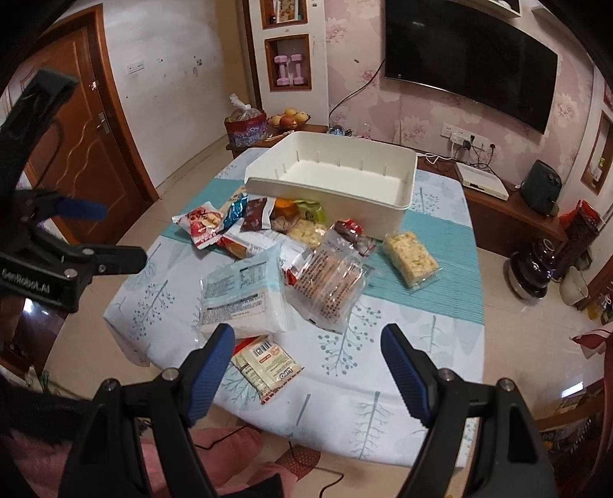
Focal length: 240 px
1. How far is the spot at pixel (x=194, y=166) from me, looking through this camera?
Around 2091 millimeters.
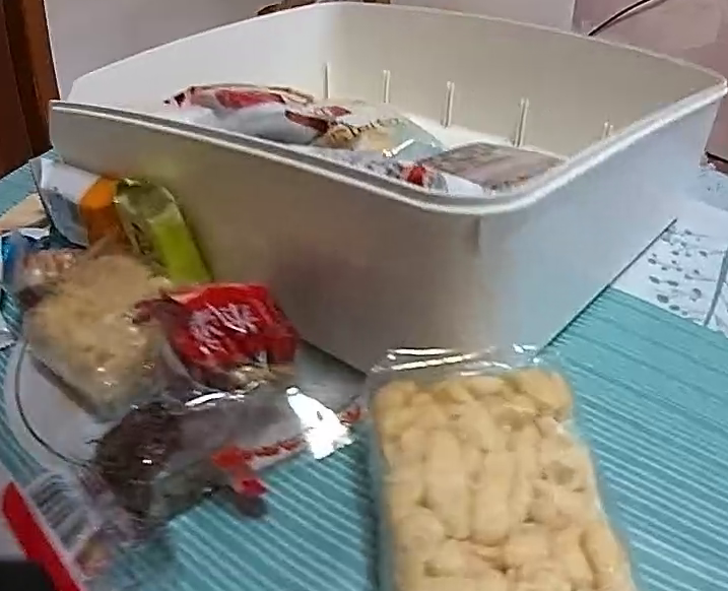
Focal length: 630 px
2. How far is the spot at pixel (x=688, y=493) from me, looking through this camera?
Around 173 millimeters.
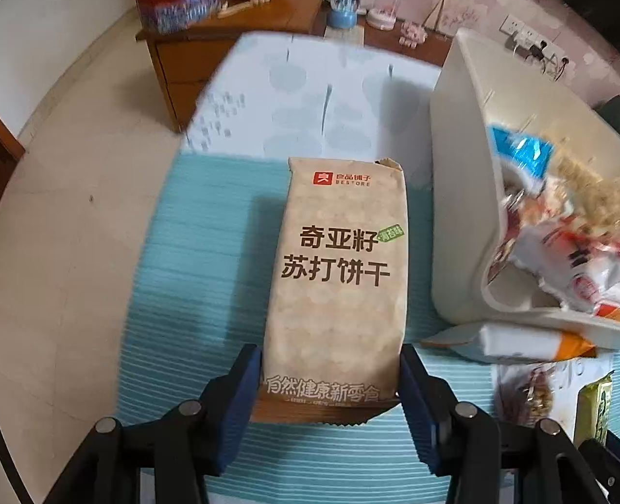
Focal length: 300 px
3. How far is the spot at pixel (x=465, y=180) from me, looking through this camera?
Around 157 millimeters.
